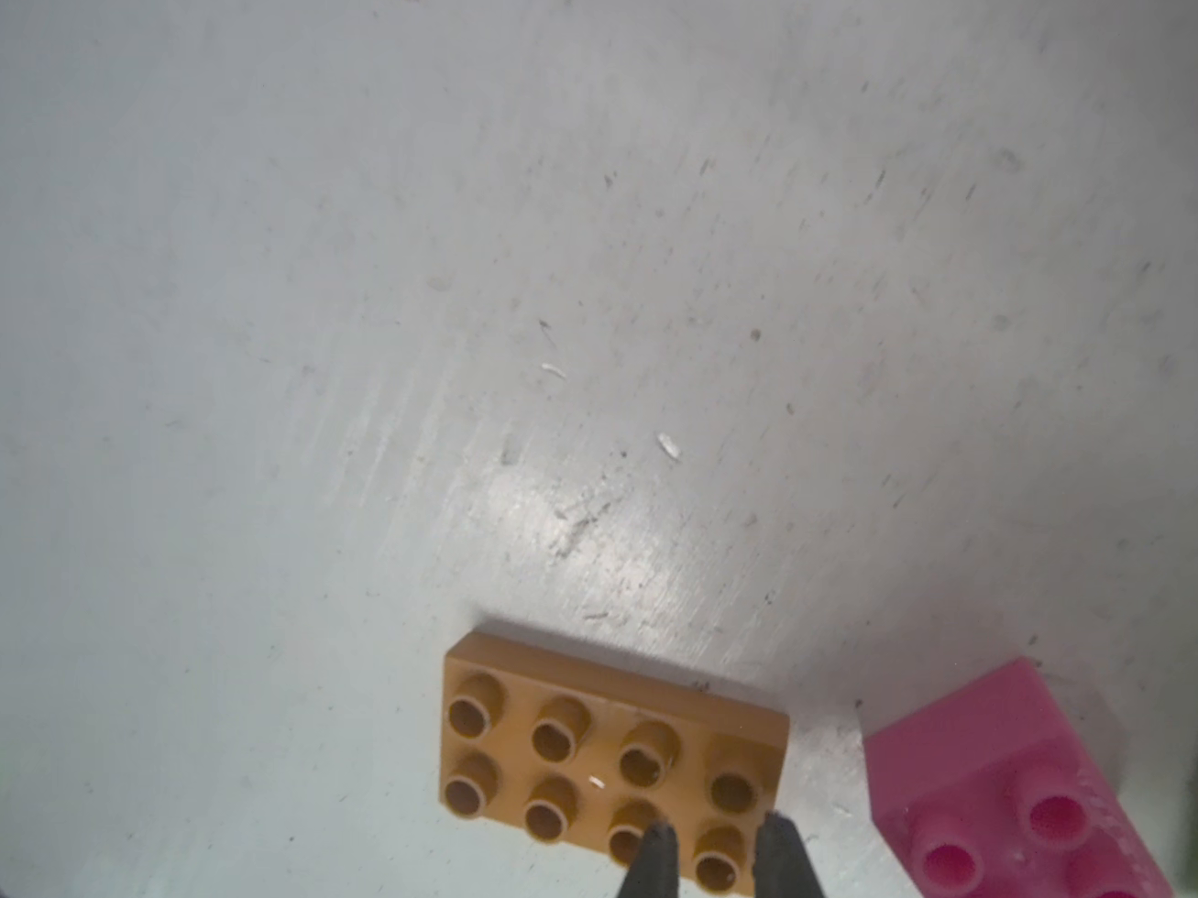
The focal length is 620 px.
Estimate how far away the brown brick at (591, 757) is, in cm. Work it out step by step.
Real size ≈ 6.0 cm
Edges: (442, 713), (768, 809)
Size in the image = √((768 - 442)² + (809 - 713)²) = 340 px
Depth = focal length · real size / size in the image = 620 · 6.0 / 340 = 10.9 cm
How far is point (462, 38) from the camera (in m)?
0.09
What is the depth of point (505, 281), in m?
0.10
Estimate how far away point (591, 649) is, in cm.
11.4
